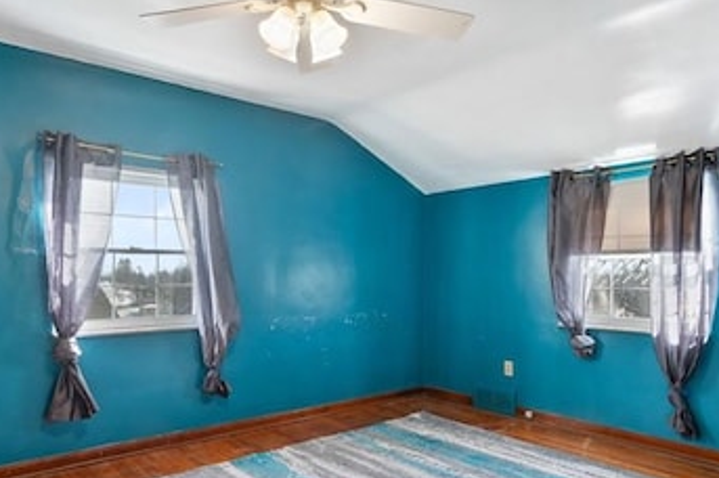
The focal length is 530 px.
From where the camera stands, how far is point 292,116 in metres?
4.28

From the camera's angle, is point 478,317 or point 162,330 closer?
point 162,330

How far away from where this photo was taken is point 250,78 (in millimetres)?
3514

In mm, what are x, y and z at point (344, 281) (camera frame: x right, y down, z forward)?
(-131, 391, 4572)

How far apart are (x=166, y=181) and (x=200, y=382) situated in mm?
1401

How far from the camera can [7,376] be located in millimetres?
2899

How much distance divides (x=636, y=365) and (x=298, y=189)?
2.83 meters

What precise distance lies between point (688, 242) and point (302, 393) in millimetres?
2951

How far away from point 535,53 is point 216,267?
242 cm

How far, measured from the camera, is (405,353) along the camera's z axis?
5.02 meters

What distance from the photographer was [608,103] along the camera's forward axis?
3277 millimetres

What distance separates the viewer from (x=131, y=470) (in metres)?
3.00

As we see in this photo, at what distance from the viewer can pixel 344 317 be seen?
14.9ft

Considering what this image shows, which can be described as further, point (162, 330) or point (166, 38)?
point (162, 330)

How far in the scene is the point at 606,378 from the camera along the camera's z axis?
151 inches

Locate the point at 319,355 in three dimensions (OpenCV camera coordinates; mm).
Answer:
(-335, 985, 4340)

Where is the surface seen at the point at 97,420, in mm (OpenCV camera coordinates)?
(-1620, 1129, 3170)

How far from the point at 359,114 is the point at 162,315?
2147mm

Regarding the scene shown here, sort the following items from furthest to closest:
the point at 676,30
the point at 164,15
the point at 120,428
the point at 120,428, the point at 676,30, the point at 164,15

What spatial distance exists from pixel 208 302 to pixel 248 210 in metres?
0.77

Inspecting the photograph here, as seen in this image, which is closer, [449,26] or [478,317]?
[449,26]

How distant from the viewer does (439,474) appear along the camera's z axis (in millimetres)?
2960

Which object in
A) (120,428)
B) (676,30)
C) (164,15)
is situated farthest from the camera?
(120,428)
